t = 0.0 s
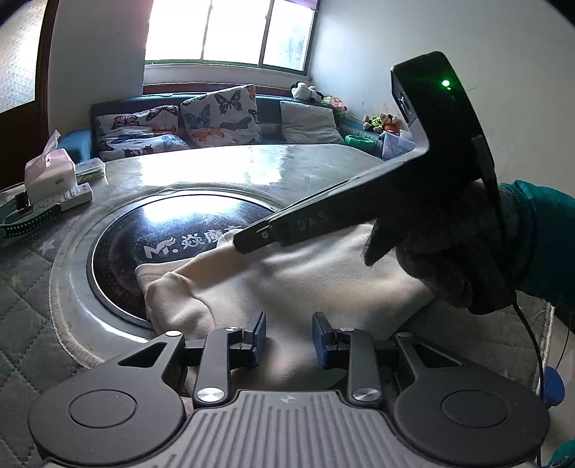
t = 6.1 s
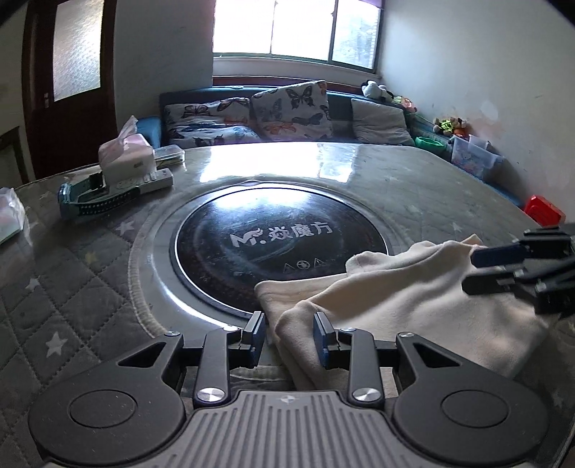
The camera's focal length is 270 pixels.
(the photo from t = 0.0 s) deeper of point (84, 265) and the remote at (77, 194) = The remote at (77, 194).
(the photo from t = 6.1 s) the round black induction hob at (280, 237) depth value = 28 cm.
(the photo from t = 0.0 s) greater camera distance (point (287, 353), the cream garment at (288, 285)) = The cream garment at (288, 285).
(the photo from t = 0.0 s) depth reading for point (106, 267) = 21 cm.
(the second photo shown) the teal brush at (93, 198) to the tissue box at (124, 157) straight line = 8 cm.
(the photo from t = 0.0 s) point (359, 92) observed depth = 244 cm.
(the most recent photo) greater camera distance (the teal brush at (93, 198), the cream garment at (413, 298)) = The teal brush.
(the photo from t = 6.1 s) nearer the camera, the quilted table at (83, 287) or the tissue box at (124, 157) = The quilted table.
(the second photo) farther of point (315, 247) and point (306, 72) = Point (306, 72).
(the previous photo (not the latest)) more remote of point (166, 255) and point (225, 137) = Point (225, 137).
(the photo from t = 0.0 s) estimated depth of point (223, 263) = 21 cm.
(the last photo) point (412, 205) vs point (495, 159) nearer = Point (412, 205).
